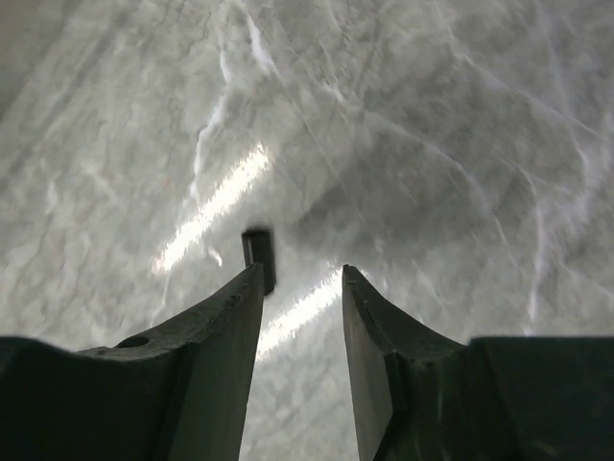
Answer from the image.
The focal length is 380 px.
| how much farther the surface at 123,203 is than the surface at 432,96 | 33 mm |
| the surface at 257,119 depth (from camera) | 154 mm |
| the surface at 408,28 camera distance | 136 mm |
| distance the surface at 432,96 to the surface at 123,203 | 143 mm |
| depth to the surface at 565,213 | 150 mm |
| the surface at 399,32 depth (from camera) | 137 mm |
